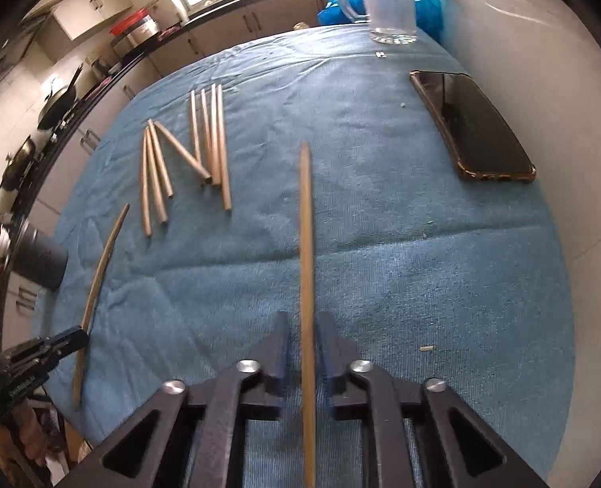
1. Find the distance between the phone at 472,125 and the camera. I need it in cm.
15.5 centimeters
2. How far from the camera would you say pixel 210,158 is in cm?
21.4 centimeters
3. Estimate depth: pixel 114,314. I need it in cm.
17.1 centimeters
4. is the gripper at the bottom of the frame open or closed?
slightly open
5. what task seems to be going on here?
picking up or sorting wooden sticks
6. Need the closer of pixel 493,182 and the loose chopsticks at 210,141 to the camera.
Pixel 493,182
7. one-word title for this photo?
Sticks
